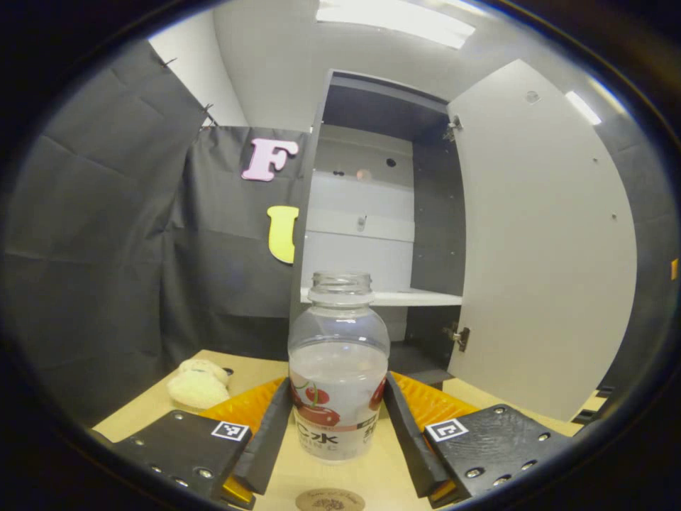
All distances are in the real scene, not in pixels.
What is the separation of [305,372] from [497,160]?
1.614 ft

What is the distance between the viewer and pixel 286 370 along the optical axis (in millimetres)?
622

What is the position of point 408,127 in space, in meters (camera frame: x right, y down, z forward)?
(0.226, -0.476, 0.608)

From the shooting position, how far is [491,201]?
0.362 m

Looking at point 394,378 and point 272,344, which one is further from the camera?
point 272,344

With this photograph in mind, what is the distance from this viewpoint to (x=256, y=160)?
1.111m

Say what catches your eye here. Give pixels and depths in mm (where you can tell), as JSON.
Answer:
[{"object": "bottle", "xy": [338, 370], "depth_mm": 103}, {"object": "coaster", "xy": [330, 501]}, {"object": "cabinet door", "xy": [540, 241]}]

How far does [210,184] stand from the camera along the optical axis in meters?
0.948

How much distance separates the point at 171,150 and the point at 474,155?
124.8 centimetres

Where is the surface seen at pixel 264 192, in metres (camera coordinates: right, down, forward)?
(-0.380, -0.362, 1.061)

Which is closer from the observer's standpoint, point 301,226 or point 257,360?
point 301,226

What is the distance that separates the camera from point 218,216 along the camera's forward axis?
3.039 ft

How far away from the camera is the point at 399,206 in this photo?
0.694 metres

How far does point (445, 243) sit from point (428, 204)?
162mm

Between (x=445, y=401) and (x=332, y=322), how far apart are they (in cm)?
8.4

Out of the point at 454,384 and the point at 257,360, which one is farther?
the point at 257,360

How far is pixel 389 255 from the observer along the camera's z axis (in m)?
0.675

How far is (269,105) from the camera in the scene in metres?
2.191
